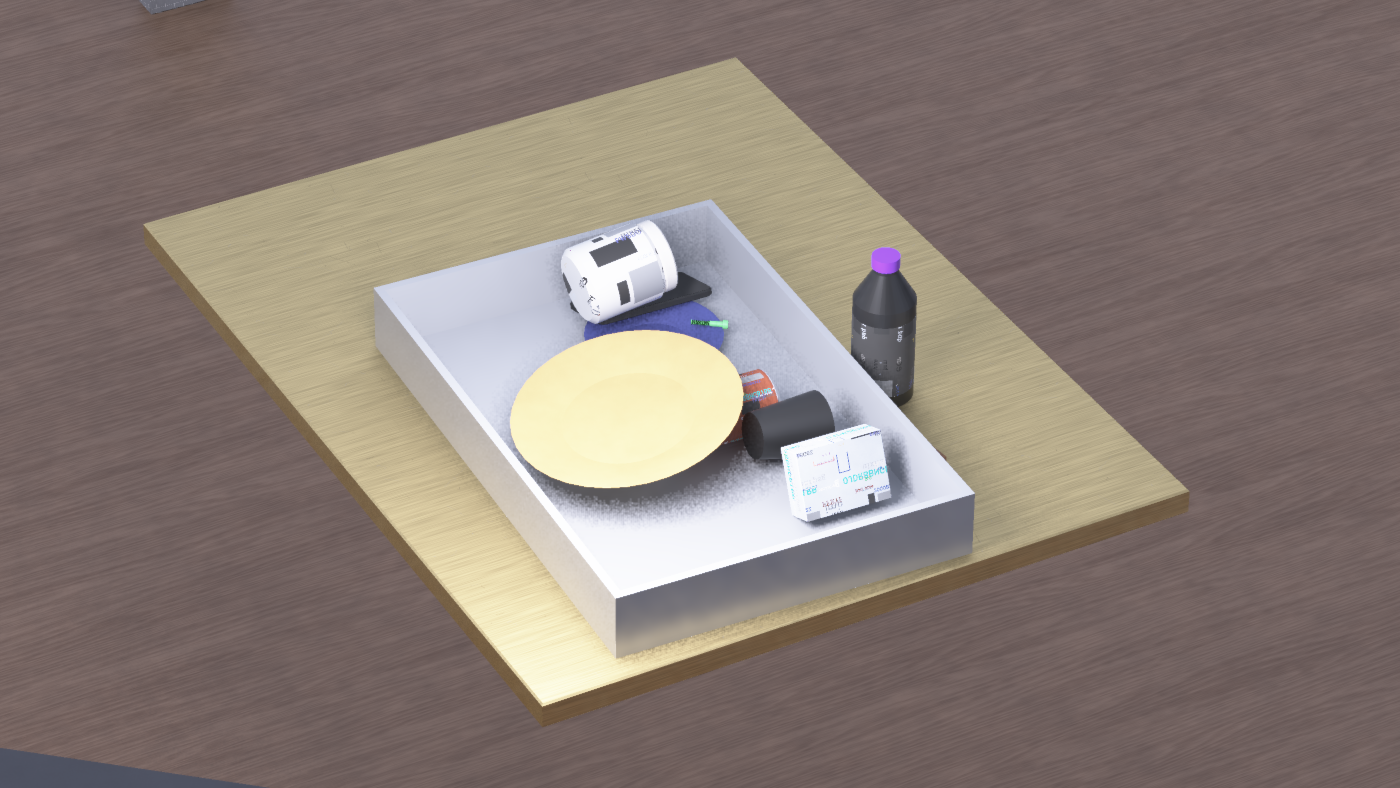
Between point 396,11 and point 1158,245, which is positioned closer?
point 1158,245

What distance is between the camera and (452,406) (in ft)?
17.53

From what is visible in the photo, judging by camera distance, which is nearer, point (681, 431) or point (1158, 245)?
point (681, 431)

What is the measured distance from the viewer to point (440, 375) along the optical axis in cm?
535.3

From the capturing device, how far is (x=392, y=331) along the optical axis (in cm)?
546.0

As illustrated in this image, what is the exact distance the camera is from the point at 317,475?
6744 mm

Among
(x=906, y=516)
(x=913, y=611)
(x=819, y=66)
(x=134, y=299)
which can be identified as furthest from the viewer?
(x=819, y=66)

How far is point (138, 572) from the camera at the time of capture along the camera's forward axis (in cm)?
657.0

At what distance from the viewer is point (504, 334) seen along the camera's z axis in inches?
218.03

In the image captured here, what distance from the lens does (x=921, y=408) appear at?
5.44 m

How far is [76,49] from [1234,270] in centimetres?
175.5

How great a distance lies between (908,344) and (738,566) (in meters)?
0.42

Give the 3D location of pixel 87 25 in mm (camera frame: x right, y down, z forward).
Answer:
(-910, -548, 7663)

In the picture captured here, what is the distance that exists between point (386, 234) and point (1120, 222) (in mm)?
1811

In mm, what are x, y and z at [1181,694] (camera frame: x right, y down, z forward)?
(596, 372, 6382)

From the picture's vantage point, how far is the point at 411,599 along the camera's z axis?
6.53 meters

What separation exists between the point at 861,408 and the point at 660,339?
8.72 inches
